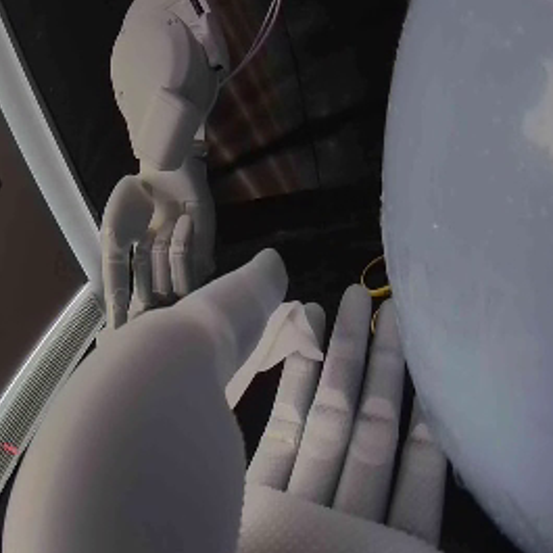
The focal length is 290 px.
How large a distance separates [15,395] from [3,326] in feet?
0.860

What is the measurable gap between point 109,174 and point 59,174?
0.283 meters

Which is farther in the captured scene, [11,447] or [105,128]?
[105,128]

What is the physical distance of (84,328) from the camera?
1.283 metres

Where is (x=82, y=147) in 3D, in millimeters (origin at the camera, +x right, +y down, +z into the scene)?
(-978, -608, 1238)

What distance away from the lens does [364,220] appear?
3.822 ft

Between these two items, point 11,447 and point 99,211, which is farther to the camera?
point 99,211

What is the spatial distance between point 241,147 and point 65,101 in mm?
947

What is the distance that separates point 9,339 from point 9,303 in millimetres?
132

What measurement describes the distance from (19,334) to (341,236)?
1466 millimetres

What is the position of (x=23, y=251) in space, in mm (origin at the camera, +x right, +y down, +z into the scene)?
(-1155, -164, 986)

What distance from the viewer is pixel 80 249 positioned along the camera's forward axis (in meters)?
1.309

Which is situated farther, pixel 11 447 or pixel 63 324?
pixel 63 324

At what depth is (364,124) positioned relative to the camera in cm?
100.3

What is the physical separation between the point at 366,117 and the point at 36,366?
1638 millimetres

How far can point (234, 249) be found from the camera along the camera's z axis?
4.332 ft

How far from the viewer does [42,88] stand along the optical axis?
1.075m

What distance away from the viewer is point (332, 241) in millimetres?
1154

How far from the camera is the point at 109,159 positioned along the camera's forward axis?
4.141ft

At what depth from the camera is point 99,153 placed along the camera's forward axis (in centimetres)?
125.3

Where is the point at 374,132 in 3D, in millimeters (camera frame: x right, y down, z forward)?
(368, -433, 1010)
